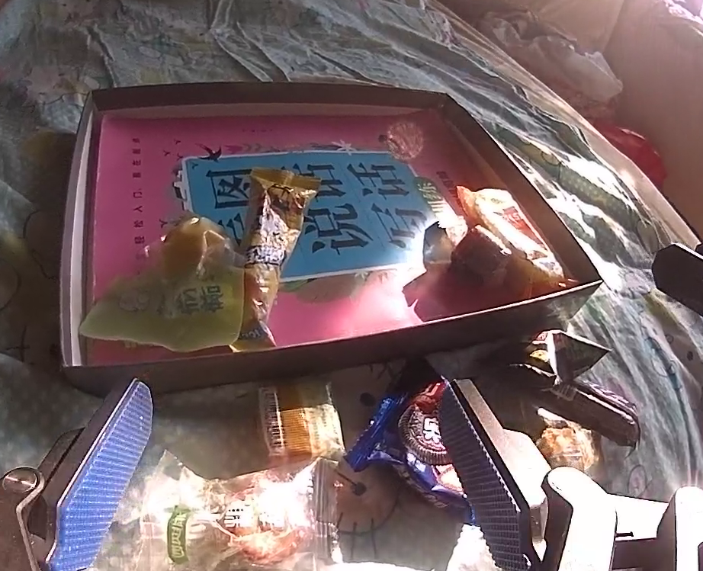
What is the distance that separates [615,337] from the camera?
0.299 metres

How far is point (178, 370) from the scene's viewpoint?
17.7 cm

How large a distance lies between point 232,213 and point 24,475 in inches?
8.80

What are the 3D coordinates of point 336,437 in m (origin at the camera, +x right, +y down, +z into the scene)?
(-0.005, 0.063, 0.187)

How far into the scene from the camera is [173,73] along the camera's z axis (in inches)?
14.90

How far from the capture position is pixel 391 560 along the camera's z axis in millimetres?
176

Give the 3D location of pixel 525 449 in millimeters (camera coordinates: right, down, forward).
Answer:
(36, 33, 87)

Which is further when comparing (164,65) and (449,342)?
(164,65)

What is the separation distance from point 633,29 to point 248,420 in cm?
199.7

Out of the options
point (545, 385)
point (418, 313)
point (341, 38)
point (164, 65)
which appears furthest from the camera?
point (341, 38)

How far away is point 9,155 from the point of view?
0.822 feet

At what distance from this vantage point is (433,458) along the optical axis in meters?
0.193

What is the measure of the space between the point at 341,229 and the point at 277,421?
5.44 inches

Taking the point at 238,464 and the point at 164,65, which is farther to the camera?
the point at 164,65

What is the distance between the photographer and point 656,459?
24.6 centimetres

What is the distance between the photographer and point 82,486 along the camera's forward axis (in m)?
0.072

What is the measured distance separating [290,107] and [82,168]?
0.174 meters

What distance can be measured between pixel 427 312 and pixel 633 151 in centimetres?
146.4

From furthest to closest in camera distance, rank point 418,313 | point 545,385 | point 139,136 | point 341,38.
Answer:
point 341,38 → point 139,136 → point 418,313 → point 545,385

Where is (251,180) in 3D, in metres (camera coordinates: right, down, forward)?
(-0.055, -0.059, 0.255)

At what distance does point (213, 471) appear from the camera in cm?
17.5

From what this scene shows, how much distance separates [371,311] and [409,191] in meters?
0.118
